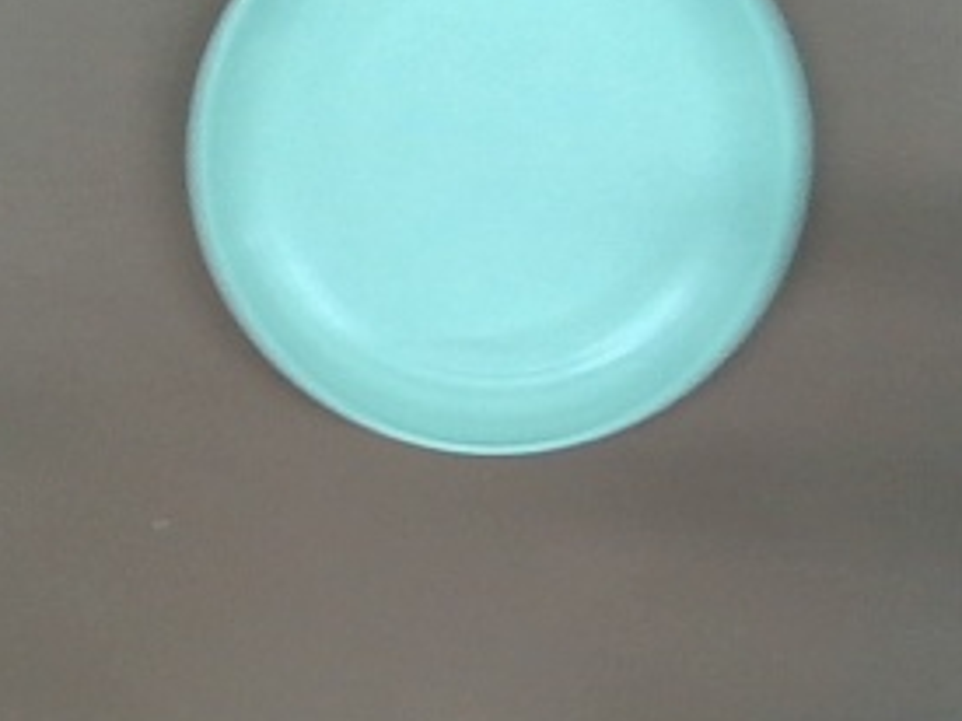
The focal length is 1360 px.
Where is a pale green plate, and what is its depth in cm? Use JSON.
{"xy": [501, 155], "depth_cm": 46.1}
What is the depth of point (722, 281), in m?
0.466
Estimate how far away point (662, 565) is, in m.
0.518
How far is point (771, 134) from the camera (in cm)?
44.5
